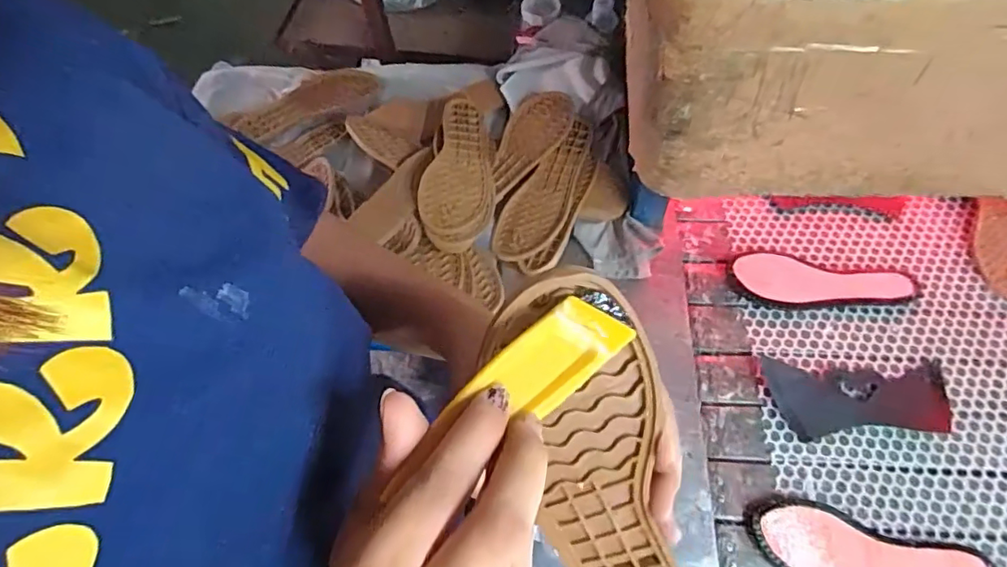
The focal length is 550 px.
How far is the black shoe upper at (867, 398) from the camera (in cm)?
64.6
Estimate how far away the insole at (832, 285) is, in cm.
71.8
